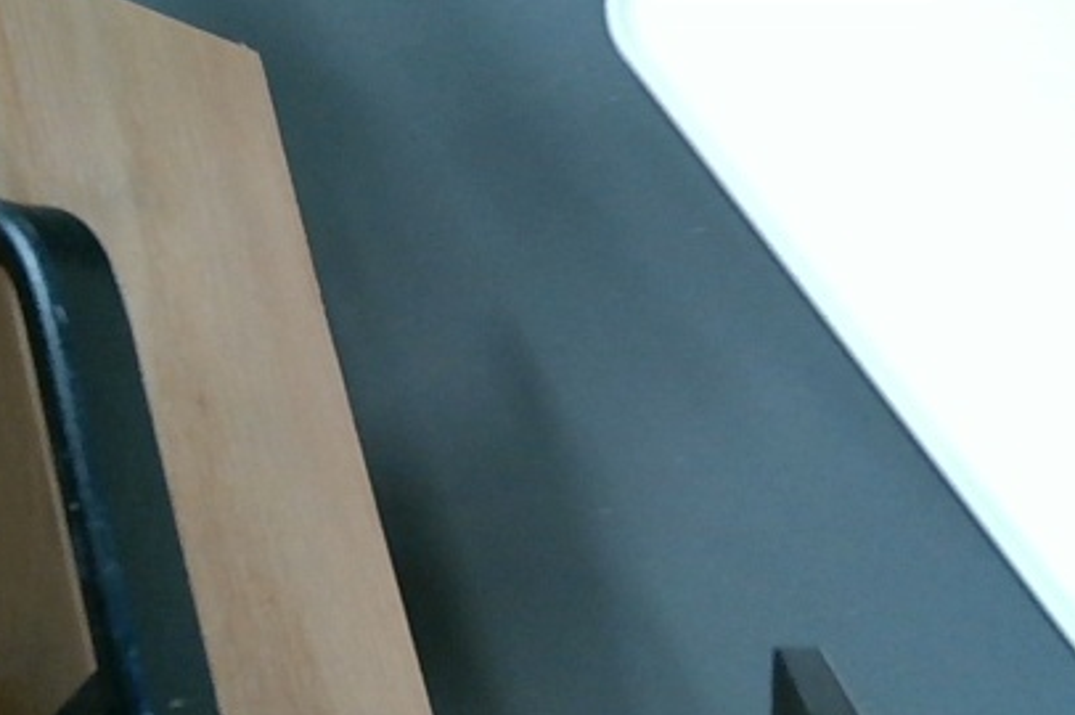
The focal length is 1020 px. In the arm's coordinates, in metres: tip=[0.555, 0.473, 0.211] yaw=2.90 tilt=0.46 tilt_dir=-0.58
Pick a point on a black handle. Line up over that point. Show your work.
Black handle: pixel (101, 472)
Spot straight below the gripper: (773, 472)
Error right in the image ≈ -0.028 m
Error up in the image ≈ 0.033 m
Image right, in the arm's axes = (cos(yaw), sin(yaw)) = (cos(2.90), sin(2.90)) = (-0.971, 0.239)
Image up, in the arm's axes = (-sin(yaw), cos(yaw)) = (-0.239, -0.971)
Move = error right × image right + error up × image up = -0.028 × (-0.971, 0.239) + 0.033 × (-0.239, -0.971) = (0.019, -0.039) m
New position = tip + move = (0.555, 0.473) + (0.019, -0.039) = (0.574, 0.434) m
Length of the move = √(0.019² + (-0.039)²) = 0.043 m
Already lined up (within 0.02 m)? 0.043 ≥ 0.02, so no
